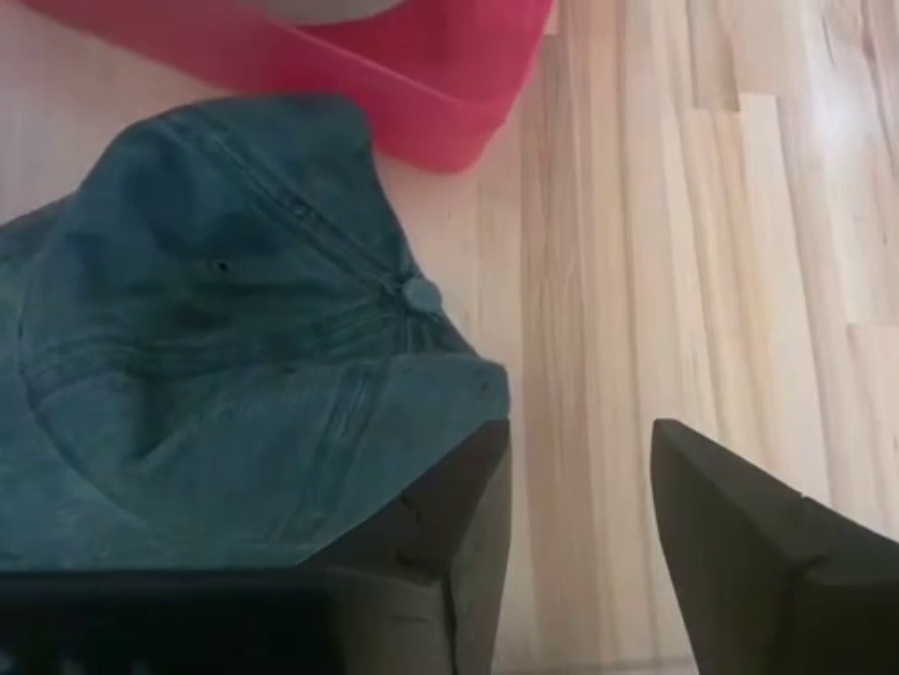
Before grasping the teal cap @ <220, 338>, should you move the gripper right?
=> No.
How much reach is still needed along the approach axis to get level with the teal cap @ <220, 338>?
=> 9.5 centimetres along the approach axis.
